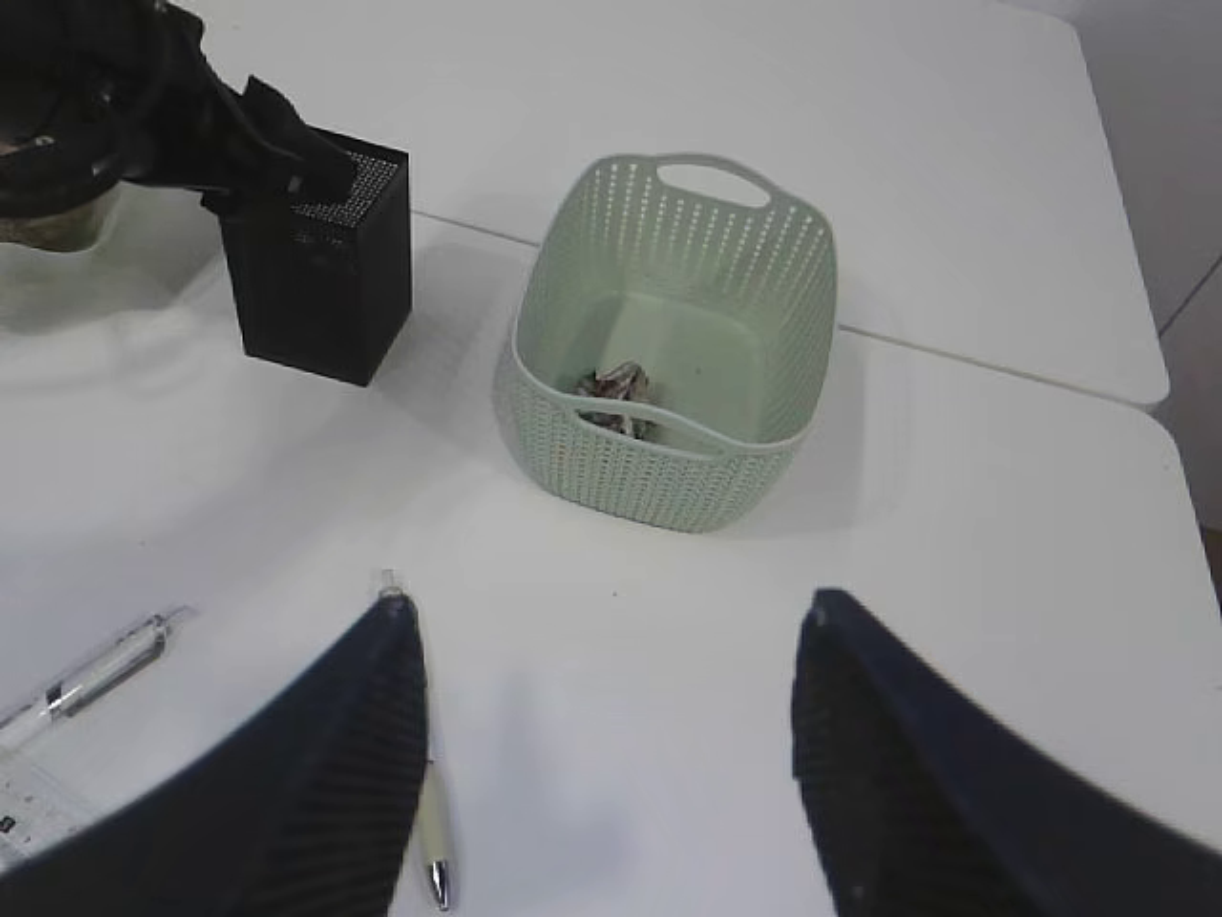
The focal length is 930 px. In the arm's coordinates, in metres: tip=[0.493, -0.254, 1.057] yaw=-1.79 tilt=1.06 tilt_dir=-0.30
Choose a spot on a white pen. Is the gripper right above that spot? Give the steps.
White pen: at (434, 841)
Spot straight below the gripper: below the image
Error right in the image ≈ -0.021 m
Error up in the image ≈ 0.034 m
Image right, in the arm's axes = (cos(yaw), sin(yaw)) = (cos(-1.79), sin(-1.79)) = (-0.217, -0.976)
Image up, in the arm's axes = (-sin(yaw), cos(yaw)) = (0.976, -0.217)
Move = error right * image right + error up * image up = -0.021 * (-0.217, -0.976) + 0.034 * (0.976, -0.217) = (0.038, 0.013) m
New position = tip + move = (0.493, -0.254) + (0.038, 0.013) = (0.531, -0.241) m
Length of the move = sqrt(0.038^2 + 0.013^2) = 0.040 m
Lined up (within 0.02 m)? 0.040 >= 0.02, so no
